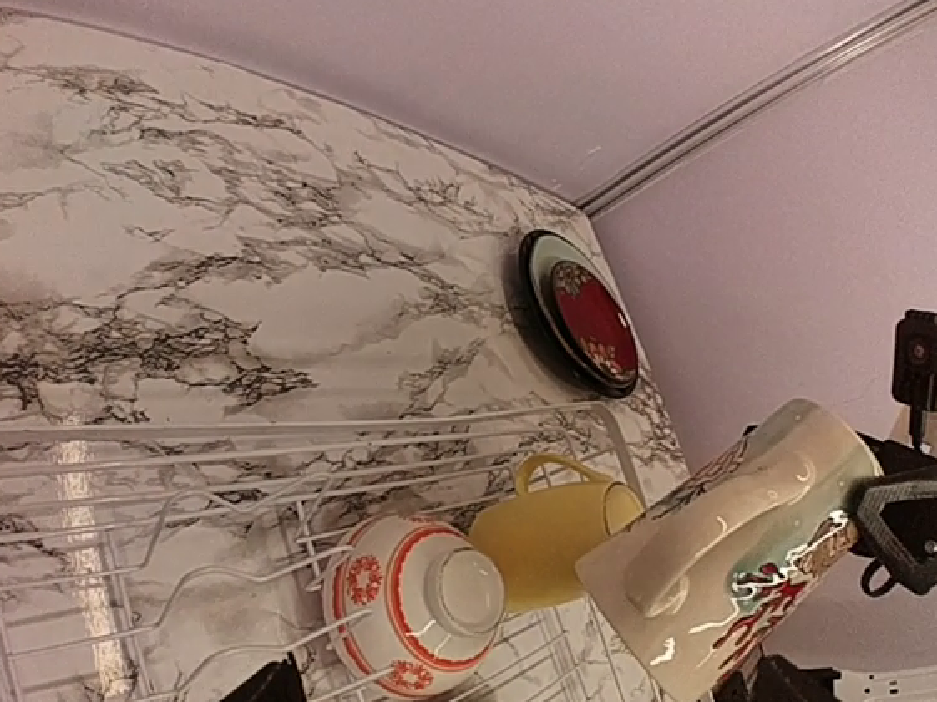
Prompt: Rotate the picture 90 degrees anticlockwise: which edge, top or bottom, is the dish rack @ [154, 560] now closer to?
A) bottom
B) top
Response: A

Prompt: If the photo were flipped vertically, which side would the dish rack @ [154, 560] be on, left or right?
A) left
B) right
Response: A

